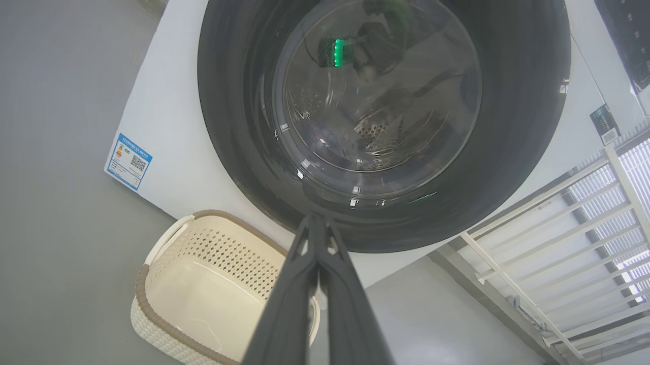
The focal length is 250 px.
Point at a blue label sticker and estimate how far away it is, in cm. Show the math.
Position in the image: (129, 162)
Edges: (112, 151), (144, 173)
Size in pixels = √((144 - 112)² + (173 - 151)²) = 39 px
Physical size ≈ 7.0 cm
Depth = focal length · physical size / size in pixels = 250 · 7.0 / 39 = 44.9 cm
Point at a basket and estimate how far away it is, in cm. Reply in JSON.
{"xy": [213, 262], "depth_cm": 50.8}
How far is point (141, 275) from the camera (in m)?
0.314
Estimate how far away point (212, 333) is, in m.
0.435
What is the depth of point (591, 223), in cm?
100.2
